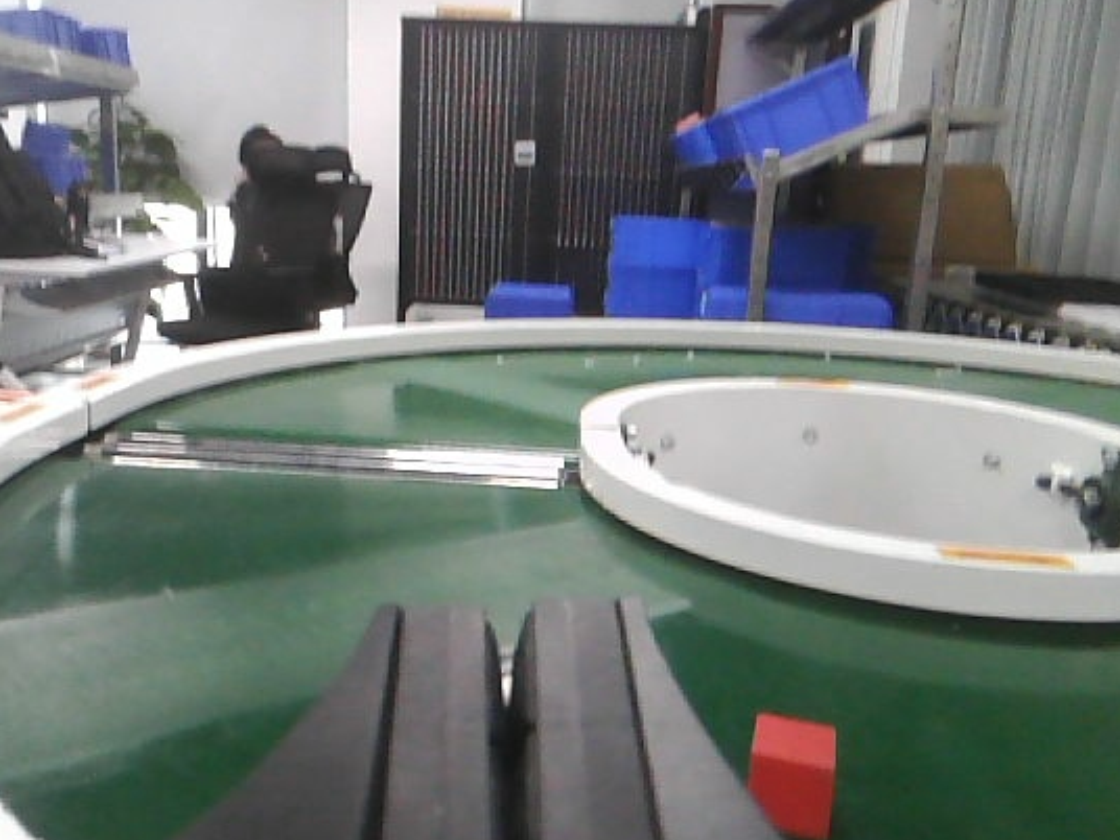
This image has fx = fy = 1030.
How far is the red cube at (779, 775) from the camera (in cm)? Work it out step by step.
Real size ≈ 3.4 cm
Opposite edges: (749, 772), (834, 782)
Apparent size = √((834 - 749)² + (782 - 772)²) = 86 px
Distance = focal length × real size / apparent size = 1030 × 3.4 / 86 = 40.7 cm
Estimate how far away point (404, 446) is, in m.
1.04
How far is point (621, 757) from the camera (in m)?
0.09
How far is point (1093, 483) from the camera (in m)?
1.01
